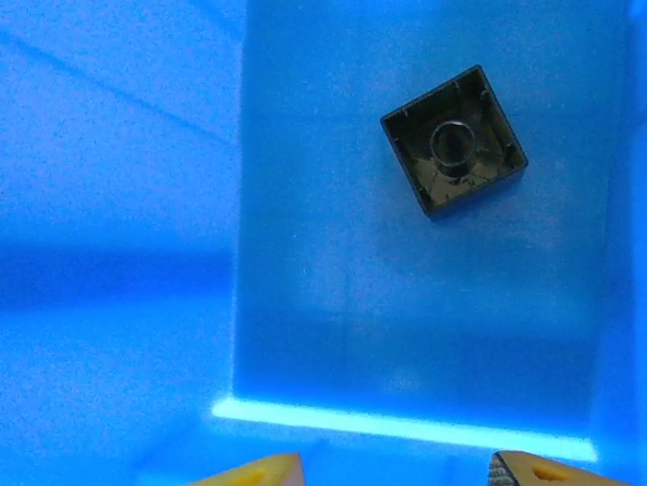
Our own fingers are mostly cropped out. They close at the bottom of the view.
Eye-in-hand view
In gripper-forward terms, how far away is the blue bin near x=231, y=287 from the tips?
Looks like 3.5 inches.
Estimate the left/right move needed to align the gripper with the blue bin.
2.3 inches left or so.
